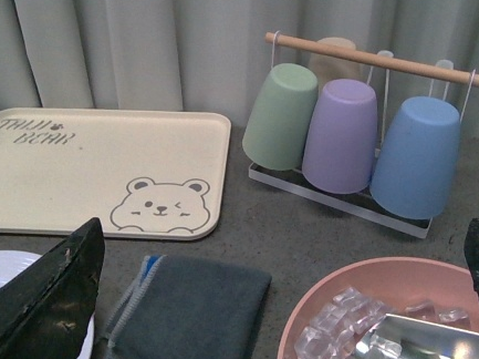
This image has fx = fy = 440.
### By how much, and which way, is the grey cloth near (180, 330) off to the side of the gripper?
It's 2.3 inches to the left.

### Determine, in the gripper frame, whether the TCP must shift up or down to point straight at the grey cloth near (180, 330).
It's down.

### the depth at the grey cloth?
Roughly 14.6 inches from the viewpoint.

